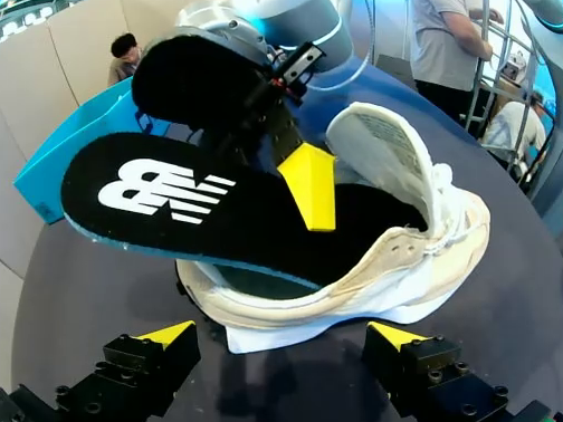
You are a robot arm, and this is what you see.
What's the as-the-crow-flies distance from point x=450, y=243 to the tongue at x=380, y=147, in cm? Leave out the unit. 9.5
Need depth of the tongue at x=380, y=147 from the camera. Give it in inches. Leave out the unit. 4.7
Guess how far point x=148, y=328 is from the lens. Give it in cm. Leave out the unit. 18.8
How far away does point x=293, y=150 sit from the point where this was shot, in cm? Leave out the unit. 11.2
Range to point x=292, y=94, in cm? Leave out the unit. 14.3
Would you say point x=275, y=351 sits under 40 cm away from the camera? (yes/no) Yes
